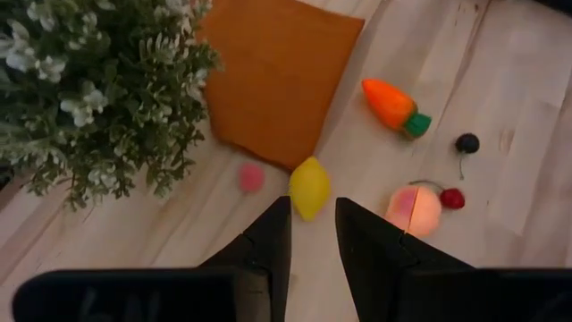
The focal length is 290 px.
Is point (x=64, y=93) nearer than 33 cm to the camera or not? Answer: Yes
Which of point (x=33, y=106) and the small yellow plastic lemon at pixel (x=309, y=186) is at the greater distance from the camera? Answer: The small yellow plastic lemon at pixel (x=309, y=186)
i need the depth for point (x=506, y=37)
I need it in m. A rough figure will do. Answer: ~0.41 m
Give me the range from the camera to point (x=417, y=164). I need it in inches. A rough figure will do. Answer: ~13 in
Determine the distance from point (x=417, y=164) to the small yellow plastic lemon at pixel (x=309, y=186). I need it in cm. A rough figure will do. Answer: ~15 cm
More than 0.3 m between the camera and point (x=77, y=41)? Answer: No
